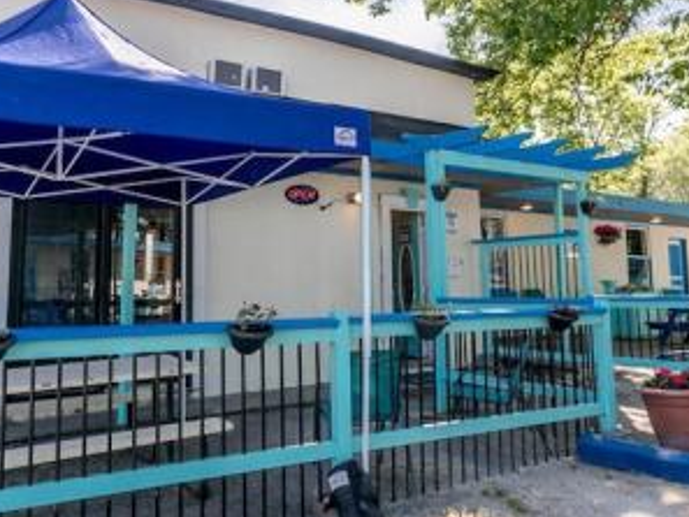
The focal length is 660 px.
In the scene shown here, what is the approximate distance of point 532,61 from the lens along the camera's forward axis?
9064 mm

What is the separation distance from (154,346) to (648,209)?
13495 millimetres

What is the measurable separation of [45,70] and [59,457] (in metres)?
1.83

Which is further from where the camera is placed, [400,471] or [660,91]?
[660,91]

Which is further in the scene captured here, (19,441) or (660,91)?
(660,91)

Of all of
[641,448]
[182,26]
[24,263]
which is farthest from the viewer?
[182,26]

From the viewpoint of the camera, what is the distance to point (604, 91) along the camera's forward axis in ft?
40.2

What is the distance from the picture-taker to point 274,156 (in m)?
4.72

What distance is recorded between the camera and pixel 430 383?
8.44 metres

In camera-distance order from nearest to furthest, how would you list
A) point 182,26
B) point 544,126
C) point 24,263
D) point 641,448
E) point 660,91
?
point 641,448, point 24,263, point 182,26, point 660,91, point 544,126

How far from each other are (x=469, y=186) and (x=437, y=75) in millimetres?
1800

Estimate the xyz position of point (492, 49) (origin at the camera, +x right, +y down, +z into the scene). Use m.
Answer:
(2.26, -3.24, 10.11)

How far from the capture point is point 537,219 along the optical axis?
1380cm

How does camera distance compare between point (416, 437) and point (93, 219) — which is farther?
point (93, 219)

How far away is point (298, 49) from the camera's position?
8.29 metres

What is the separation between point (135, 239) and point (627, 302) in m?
5.43

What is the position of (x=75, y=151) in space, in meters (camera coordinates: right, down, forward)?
(-2.00, -0.79, 4.71)

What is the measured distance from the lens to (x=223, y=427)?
3.90 m

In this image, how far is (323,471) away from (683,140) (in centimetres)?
3918

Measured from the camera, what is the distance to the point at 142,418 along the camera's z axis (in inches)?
237

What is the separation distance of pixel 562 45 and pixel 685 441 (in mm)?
5571

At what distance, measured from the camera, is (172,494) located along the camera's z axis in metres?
4.54

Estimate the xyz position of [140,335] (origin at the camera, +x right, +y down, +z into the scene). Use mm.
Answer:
(-1021, 370, 3270)
